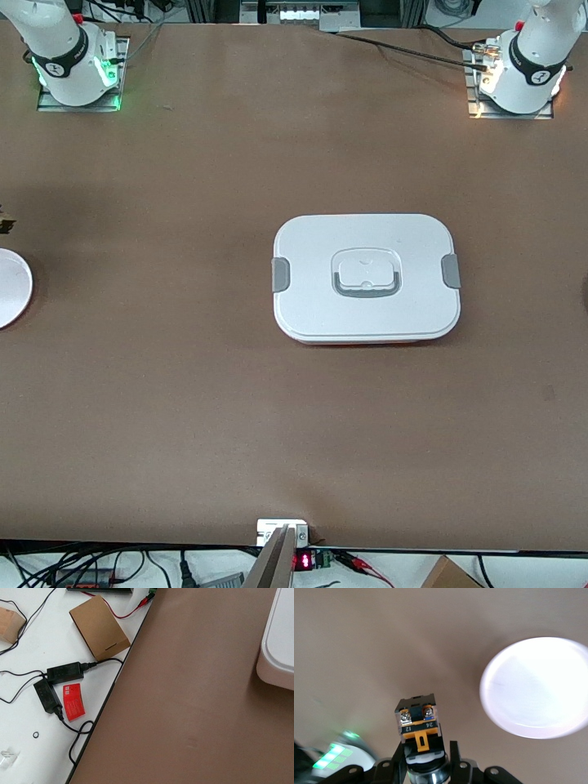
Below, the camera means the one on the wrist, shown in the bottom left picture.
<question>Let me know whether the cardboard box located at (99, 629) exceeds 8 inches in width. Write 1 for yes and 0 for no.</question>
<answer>0</answer>
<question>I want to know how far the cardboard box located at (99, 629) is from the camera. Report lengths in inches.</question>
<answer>Roughly 25.4 inches from the viewpoint.</answer>
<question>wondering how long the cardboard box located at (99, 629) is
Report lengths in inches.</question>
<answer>It's about 7.1 inches long.</answer>
